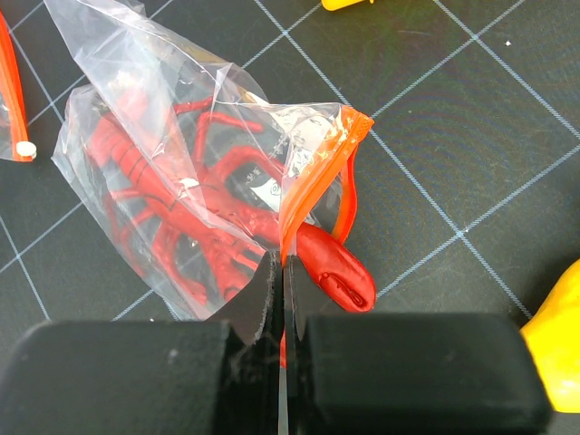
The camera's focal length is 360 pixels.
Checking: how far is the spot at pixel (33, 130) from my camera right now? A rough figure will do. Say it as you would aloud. fourteen inches
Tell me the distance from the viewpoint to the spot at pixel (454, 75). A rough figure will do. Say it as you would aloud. ten inches
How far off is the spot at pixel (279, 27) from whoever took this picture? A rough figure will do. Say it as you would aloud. twelve inches
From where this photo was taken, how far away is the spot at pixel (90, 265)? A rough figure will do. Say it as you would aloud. twelve inches
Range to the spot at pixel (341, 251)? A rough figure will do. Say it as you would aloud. ten inches
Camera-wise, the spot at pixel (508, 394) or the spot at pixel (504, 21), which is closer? the spot at pixel (508, 394)
